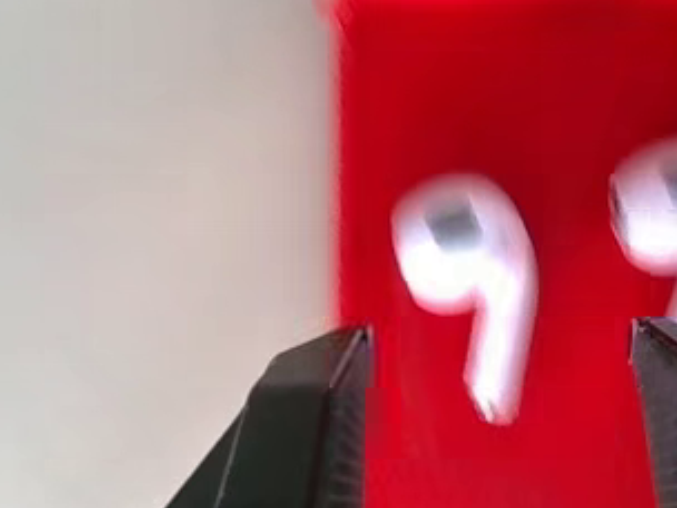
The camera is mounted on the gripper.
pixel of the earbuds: (x=466, y=281)
